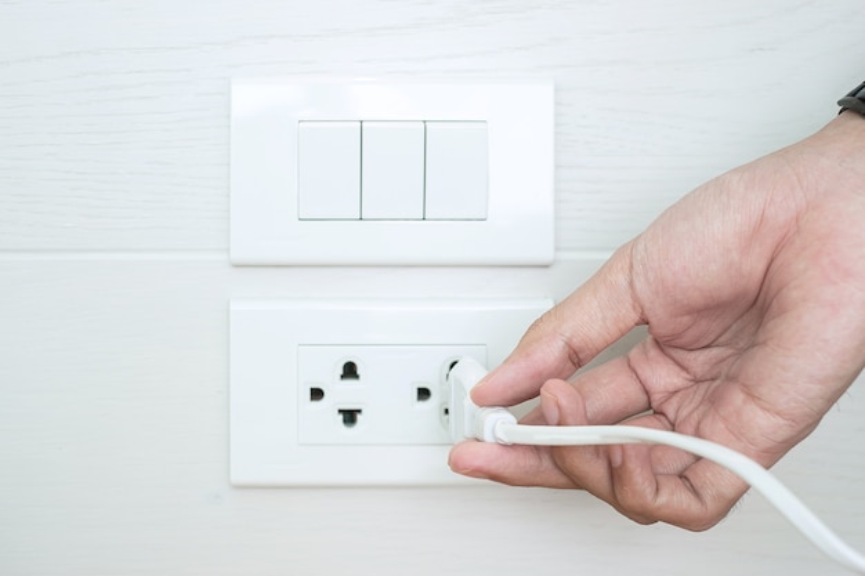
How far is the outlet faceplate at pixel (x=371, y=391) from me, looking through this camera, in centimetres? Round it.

46

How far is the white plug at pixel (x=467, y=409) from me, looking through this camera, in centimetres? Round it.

43

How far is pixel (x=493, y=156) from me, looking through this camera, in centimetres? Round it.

45

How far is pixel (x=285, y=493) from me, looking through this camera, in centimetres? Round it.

47

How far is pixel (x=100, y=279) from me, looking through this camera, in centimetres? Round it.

46

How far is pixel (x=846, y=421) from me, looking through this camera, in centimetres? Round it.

47

